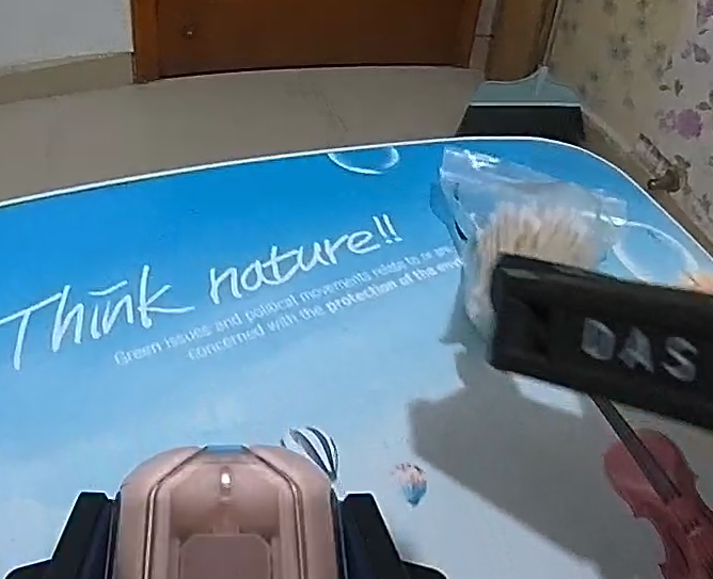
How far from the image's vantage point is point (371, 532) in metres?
0.098

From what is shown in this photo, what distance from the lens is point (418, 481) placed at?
0.179m

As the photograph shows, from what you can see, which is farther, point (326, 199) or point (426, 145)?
point (426, 145)

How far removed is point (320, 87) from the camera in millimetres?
1564

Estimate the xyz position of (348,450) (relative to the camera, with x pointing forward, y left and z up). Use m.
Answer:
(0.183, 0.002, -0.046)

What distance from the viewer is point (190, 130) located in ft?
4.428

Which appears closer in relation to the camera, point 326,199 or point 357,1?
point 326,199

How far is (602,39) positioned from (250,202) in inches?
55.79

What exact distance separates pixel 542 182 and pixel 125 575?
0.693 ft

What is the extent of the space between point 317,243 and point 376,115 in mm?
1313

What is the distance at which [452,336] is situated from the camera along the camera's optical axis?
22.5 centimetres

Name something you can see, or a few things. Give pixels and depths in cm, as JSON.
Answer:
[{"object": "pink translucent case", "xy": [224, 569], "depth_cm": 9.4}]

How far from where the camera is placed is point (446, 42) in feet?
5.679

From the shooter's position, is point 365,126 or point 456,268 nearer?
point 456,268

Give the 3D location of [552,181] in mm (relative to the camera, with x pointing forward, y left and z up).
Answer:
(250, -78, 43)

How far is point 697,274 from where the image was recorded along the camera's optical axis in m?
0.285

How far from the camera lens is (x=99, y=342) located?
7.77 inches

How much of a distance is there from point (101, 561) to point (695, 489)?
18.6cm
